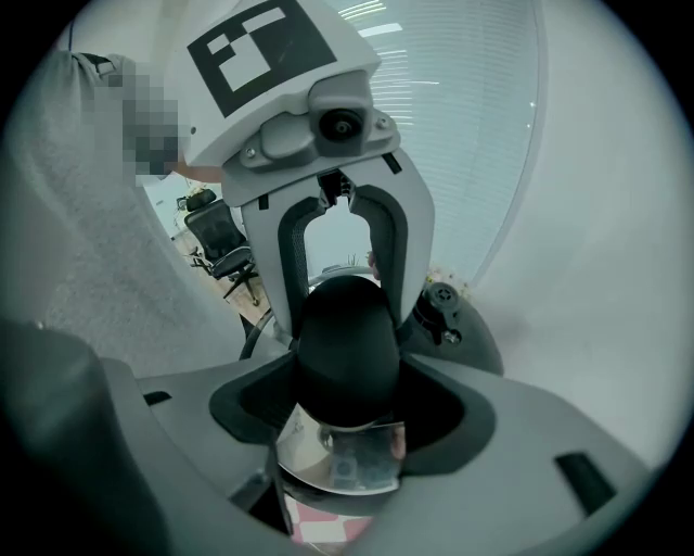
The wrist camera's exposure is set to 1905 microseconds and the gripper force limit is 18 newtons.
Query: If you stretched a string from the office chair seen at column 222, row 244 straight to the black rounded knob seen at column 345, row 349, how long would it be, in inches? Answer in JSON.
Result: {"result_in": 81.1}
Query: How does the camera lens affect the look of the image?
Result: Fisheye distortion with dark corners
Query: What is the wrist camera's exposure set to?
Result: The exposure is set to 1905 microseconds.
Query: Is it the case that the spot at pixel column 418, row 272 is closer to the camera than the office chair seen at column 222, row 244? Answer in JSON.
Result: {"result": true}
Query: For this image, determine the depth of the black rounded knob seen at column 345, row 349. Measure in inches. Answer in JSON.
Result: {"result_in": 3.8}
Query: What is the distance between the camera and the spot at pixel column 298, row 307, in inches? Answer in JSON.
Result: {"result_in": 4.0}
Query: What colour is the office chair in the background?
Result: Black
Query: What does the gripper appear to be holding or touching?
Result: A smooth, rounded object
